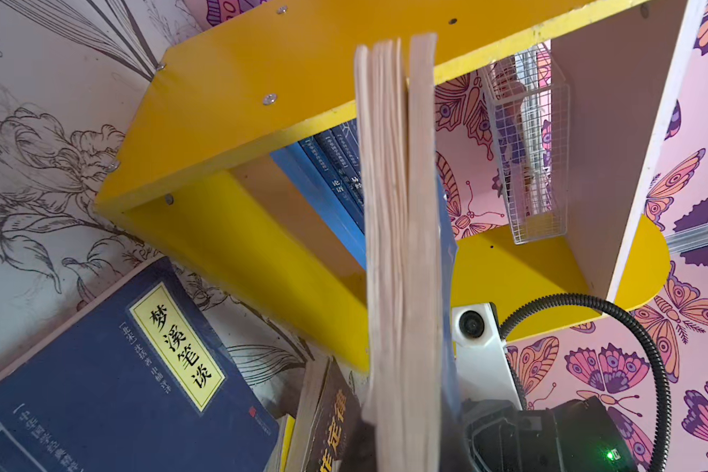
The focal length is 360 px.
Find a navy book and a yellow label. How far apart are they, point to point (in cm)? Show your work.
Navy book: pixel (123, 431), depth ≈ 22.0 cm
Yellow label: pixel (159, 317), depth ≈ 26.2 cm
Difference across the image ≈ 5.3 cm
Depth difference = 26.2 − 22.0 = 4.2 cm
Total distance = √(difference across the image² + depth difference²) = √(5.3² + 4.2²) = 6.8 cm
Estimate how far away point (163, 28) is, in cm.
38.3
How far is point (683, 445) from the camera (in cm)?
70.9
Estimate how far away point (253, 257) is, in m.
0.396
